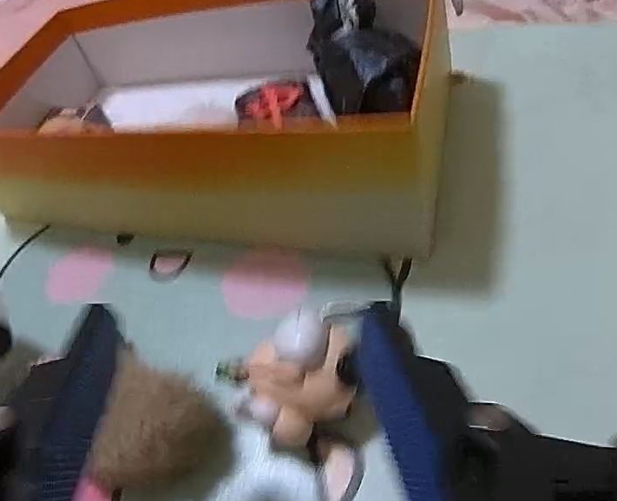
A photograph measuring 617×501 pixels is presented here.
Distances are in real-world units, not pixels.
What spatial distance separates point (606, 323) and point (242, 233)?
5.66 inches

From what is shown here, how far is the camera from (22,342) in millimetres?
220

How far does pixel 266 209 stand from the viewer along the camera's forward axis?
0.195 meters

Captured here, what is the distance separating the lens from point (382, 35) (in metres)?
0.222

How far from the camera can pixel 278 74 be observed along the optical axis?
29.4 cm

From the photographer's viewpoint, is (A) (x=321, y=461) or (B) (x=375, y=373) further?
(A) (x=321, y=461)

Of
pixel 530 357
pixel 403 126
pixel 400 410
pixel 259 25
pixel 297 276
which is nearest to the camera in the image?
pixel 400 410

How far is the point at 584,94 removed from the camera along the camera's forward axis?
0.774 ft

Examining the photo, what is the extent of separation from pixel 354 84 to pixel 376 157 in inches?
2.62

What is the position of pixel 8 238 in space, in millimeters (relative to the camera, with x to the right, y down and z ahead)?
(-170, -3, 271)

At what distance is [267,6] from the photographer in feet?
0.863

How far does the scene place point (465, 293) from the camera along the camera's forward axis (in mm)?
189

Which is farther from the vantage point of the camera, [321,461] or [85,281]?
[85,281]

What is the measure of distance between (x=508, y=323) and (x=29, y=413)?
0.152 metres

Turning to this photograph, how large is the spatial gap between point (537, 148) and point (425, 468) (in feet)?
0.615

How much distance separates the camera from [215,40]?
287 mm

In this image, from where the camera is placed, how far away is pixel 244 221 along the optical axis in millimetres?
206

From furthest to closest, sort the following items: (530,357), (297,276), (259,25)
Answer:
(259,25), (297,276), (530,357)

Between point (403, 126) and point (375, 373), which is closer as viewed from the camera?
point (375, 373)

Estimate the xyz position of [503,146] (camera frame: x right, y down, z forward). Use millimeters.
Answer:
(90, -44, 229)

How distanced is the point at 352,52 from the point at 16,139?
0.152m

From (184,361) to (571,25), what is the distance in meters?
0.282

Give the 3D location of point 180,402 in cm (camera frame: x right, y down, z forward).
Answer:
(-4.0, 5.0, 16.4)
